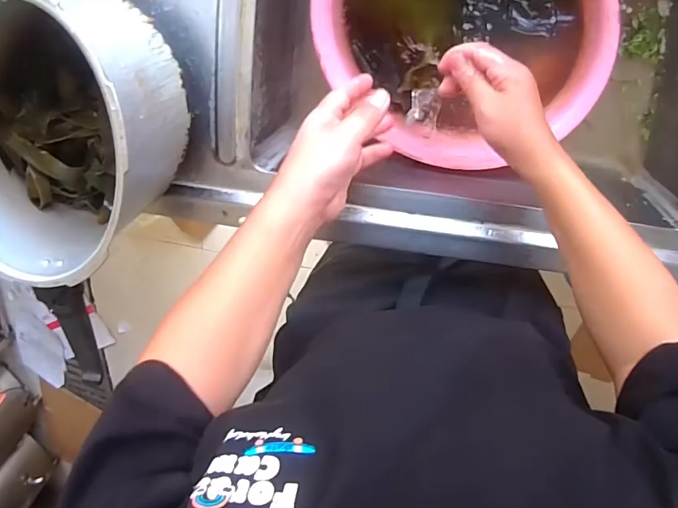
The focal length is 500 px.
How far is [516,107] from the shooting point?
0.384 meters

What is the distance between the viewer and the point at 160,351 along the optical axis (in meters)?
0.365

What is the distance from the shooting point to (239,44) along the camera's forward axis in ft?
1.508

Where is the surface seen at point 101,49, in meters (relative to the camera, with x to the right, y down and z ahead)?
(-0.182, -0.151, 0.325)

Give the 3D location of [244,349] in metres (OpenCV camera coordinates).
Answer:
(-0.076, 0.078, 0.393)

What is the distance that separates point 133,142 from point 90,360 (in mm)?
266

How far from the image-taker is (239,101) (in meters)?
0.488

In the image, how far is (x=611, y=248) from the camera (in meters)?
0.345

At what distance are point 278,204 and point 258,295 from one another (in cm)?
7.4

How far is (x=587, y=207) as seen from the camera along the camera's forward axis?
1.170ft

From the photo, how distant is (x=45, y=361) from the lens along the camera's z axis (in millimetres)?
1929

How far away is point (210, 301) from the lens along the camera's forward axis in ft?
1.212

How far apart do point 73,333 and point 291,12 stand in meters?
0.466

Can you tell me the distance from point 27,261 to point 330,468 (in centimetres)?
38.0

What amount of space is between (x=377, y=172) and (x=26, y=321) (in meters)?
1.936

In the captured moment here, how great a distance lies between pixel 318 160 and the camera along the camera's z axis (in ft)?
1.282

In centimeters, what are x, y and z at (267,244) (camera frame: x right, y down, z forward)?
(-5.5, -0.7, 38.3)
